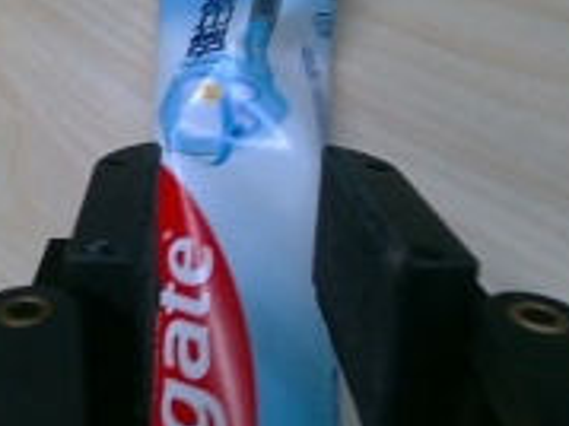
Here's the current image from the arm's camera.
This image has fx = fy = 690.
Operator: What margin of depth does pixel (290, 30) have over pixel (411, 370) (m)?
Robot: around 0.106m
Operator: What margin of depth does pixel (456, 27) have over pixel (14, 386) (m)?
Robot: around 0.149m
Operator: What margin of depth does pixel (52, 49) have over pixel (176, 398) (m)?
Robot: around 0.065m
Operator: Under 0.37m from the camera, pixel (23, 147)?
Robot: yes
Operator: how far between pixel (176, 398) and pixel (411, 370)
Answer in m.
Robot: around 0.073m
